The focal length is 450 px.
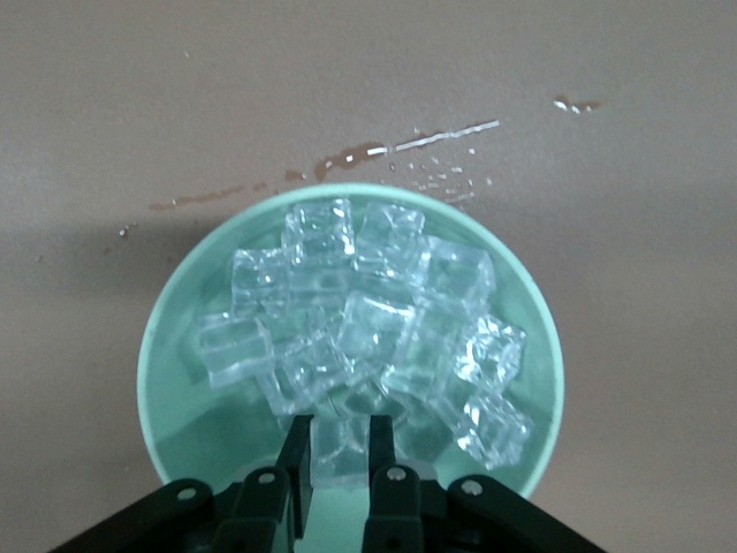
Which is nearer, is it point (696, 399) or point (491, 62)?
point (491, 62)

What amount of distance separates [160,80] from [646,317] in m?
0.225

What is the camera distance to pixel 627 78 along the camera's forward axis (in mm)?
177

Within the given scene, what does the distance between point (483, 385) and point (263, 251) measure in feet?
0.288

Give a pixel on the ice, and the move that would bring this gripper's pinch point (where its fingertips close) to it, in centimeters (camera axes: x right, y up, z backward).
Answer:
[369,339], offset (1.0, 3.9, 0.9)

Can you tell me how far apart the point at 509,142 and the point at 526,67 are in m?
0.029

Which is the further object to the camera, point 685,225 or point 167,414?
point 685,225

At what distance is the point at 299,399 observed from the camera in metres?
0.161

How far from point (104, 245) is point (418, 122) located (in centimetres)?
13.8

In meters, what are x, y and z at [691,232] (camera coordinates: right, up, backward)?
(0.136, 0.020, -0.188)

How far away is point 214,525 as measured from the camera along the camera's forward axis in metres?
0.106

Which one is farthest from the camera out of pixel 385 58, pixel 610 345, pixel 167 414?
pixel 610 345

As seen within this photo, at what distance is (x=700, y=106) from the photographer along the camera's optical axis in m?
0.180

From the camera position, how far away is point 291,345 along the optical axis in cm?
15.5

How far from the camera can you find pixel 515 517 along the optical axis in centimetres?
9.7

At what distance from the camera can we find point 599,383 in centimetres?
19.8

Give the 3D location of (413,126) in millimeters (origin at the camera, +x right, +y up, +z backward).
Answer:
(17, 61, -178)

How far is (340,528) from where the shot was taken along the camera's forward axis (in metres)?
0.166
